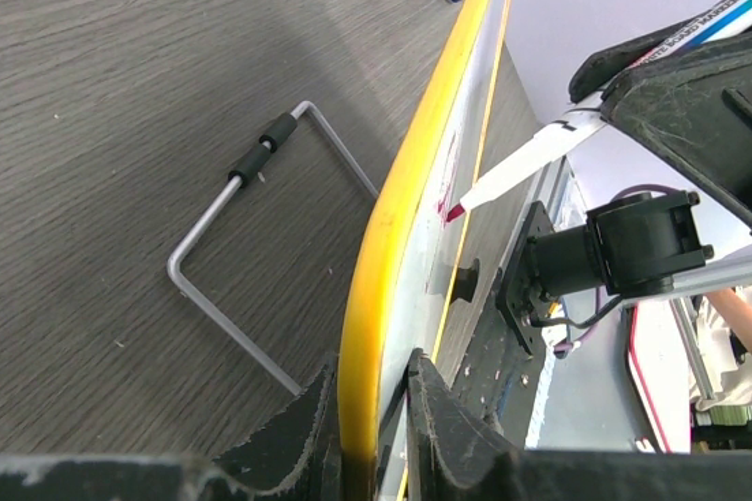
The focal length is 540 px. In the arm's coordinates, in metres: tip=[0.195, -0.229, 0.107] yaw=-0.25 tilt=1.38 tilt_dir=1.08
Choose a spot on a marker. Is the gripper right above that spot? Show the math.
Marker: at (736, 14)
Spot straight below the gripper: (182, 409)
Error right in the picture: about 0.040 m
Error up in the picture: about 0.095 m
Picture right, in the arm's axes = (cos(yaw), sin(yaw)) = (cos(-0.25), sin(-0.25)) = (0.969, -0.247)
Picture up, in the arm's axes = (-sin(yaw), cos(yaw)) = (0.247, 0.969)
Move = error right * picture right + error up * picture up = 0.040 * (0.969, -0.247) + 0.095 * (0.247, 0.969) = (0.062, 0.082) m
Goal = tip + move = (0.195, -0.229) + (0.062, 0.082) = (0.257, -0.147) m
Length of the move = sqrt(0.062^2 + 0.082^2) = 0.103 m
Lined up (within 0.02 m)? 0.103 >= 0.02, so no
